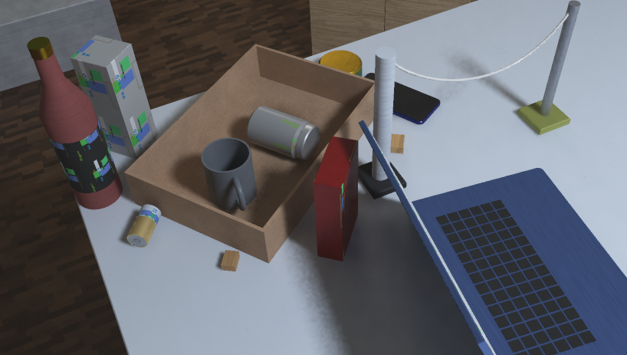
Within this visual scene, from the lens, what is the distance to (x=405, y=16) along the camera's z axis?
2156 mm

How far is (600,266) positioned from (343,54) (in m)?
0.613

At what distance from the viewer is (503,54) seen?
4.362ft

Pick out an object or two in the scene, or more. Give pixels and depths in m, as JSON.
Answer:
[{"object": "block", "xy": [397, 143], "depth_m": 1.143}, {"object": "mug", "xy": [231, 182], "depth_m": 1.025}, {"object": "bottle", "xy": [74, 132], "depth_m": 0.970}]

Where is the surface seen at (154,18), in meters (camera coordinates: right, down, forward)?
(-0.648, -0.646, 2.701)

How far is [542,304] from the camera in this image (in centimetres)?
91.6

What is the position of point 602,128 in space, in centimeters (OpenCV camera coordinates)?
(51.1, -8.7, 117.0)

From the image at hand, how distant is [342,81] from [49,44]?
0.511 meters

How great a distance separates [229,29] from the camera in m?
2.626

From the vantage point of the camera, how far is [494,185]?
1.073 meters

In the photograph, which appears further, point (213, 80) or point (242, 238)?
point (213, 80)

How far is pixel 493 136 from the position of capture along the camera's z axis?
116.9 cm

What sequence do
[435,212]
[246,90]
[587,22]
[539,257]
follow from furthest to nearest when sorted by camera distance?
[587,22] > [246,90] > [435,212] > [539,257]

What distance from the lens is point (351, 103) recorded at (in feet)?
4.035

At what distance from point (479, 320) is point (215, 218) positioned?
0.404 meters

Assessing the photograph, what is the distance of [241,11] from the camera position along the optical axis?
2713 millimetres

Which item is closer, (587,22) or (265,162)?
(265,162)

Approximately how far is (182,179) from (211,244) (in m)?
0.154
